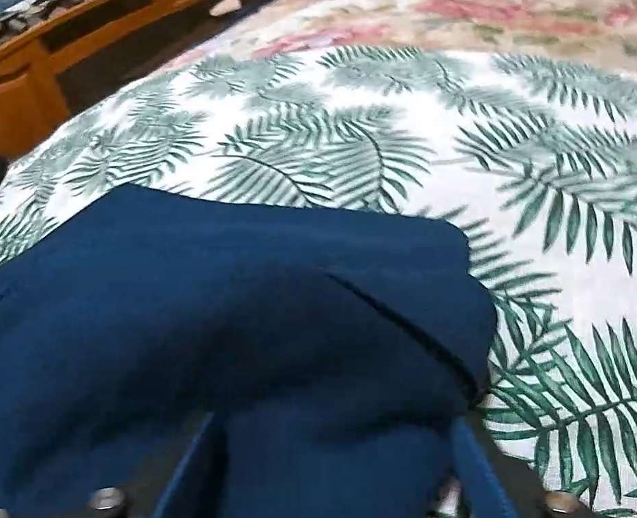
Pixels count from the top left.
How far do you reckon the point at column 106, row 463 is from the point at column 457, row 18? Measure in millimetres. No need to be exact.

763

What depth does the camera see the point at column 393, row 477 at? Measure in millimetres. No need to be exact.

107

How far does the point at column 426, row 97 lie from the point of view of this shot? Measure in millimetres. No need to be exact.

345

